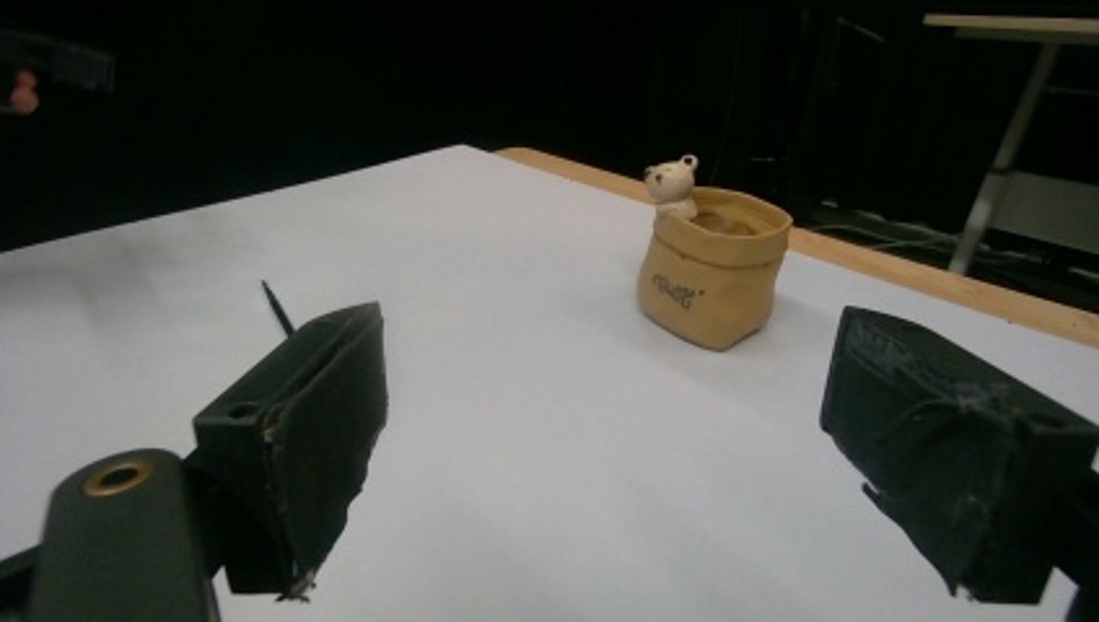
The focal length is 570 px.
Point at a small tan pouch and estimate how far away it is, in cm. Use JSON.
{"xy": [711, 265], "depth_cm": 31.7}
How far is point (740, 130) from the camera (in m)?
1.570
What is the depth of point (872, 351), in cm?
8.3
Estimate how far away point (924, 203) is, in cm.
195.0
